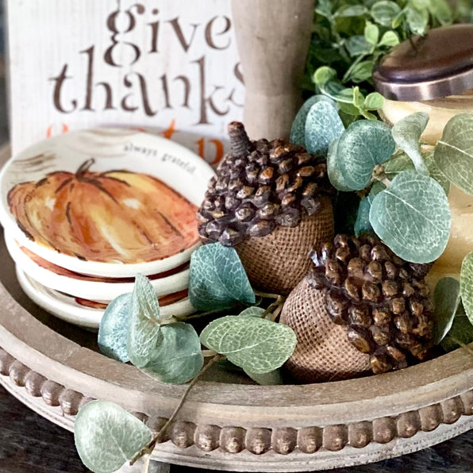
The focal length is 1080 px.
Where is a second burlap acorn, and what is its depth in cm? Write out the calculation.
Pixel: (269, 208)
Endpoints: (240, 124), (286, 294)
Size in the image = sqrt((286 - 240)**2 + (294 - 124)**2) = 176 px
Physical size ~ 9.7 cm
Distance from the camera = focal length * physical size / size in the image = 1080 * 9.7 / 176 = 59.5 cm
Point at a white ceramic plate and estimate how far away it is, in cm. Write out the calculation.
Pixel: (89, 282)
Endpoints: (16, 264), (187, 286)
Size in the image = sqrt((187 - 16)**2 + (286 - 264)**2) = 172 px
Physical size ~ 10.0 cm
Distance from the camera = focal length * physical size / size in the image = 1080 * 10.0 / 172 = 62.8 cm
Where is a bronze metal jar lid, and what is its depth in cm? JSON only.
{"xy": [443, 62], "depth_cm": 60.1}
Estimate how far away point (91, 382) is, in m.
0.554
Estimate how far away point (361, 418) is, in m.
0.547
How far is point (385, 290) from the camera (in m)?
0.554
